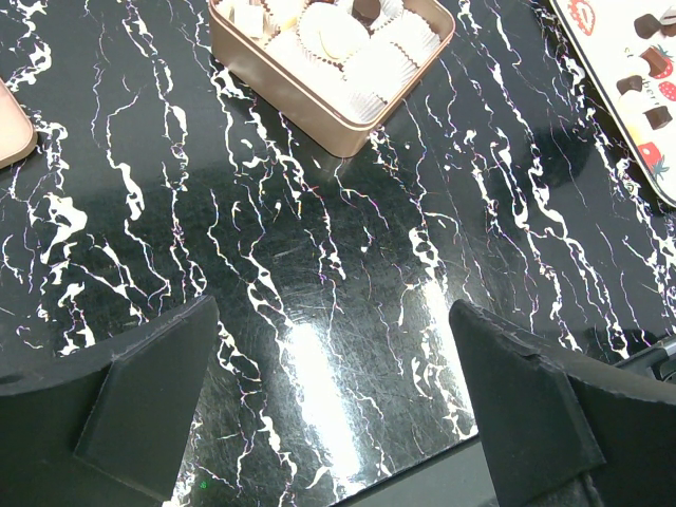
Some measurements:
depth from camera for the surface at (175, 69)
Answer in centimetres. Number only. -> 38.8
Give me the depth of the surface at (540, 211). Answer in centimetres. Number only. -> 46.1
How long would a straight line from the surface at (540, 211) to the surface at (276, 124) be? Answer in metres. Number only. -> 0.304
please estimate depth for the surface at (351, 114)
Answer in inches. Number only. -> 15.7
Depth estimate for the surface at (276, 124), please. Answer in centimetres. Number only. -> 40.2
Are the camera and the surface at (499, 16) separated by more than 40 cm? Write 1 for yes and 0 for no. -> 1
